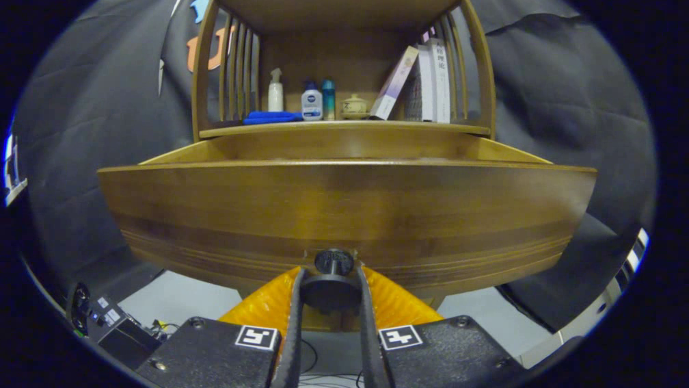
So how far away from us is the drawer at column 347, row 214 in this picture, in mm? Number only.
136

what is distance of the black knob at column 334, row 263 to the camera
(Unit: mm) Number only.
128

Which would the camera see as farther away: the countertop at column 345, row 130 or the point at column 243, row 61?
point at column 243, row 61

